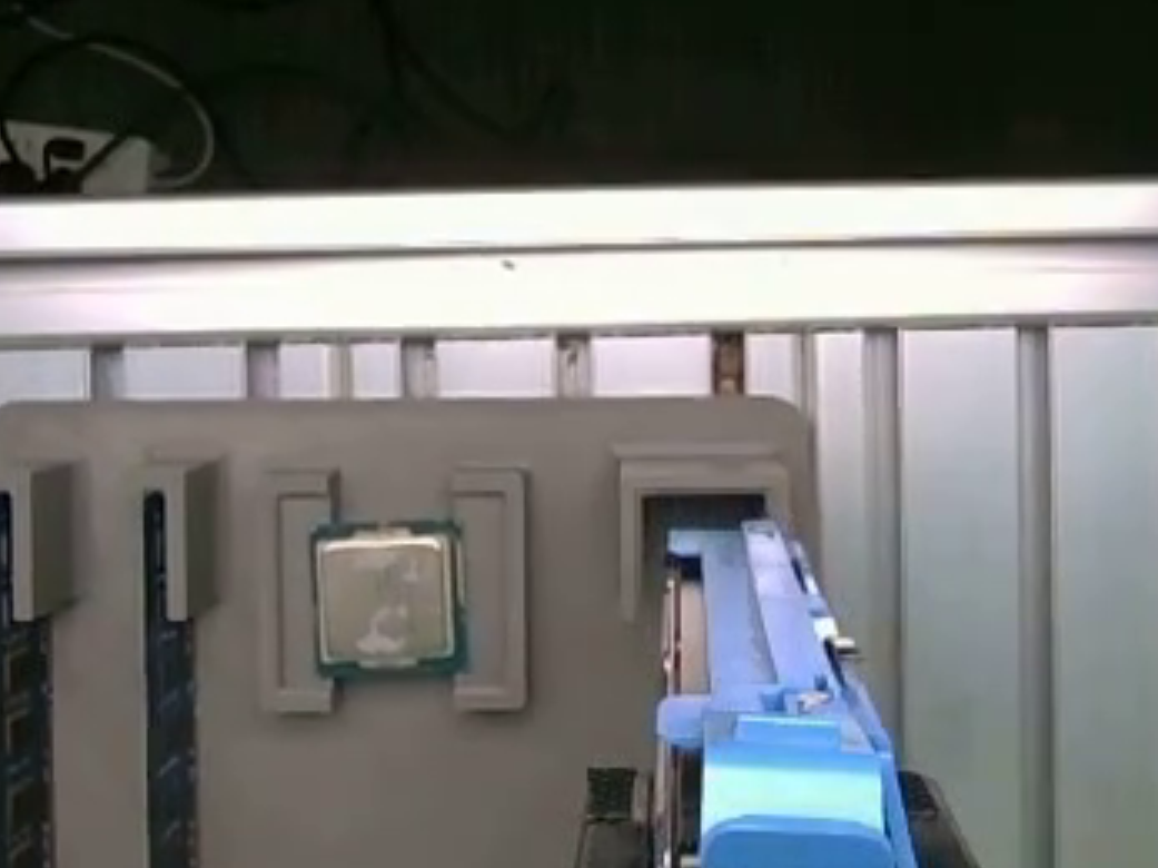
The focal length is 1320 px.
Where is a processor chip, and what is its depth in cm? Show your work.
Location: (385, 595)
Endpoints: (384, 526), (390, 673)
Size in the image = sqrt((390 - 384)^2 + (673 - 526)^2) = 147 px
Actual size: about 3.6 cm
Depth = focal length * actual size / size in the image = 1320 * 3.6 / 147 = 32.3 cm
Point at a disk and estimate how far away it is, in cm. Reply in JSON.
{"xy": [745, 652], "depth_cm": 17.8}
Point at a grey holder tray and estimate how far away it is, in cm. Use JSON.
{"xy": [98, 806], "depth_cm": 32.7}
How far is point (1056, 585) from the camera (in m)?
0.348
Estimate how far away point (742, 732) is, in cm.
13.9
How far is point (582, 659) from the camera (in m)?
0.332
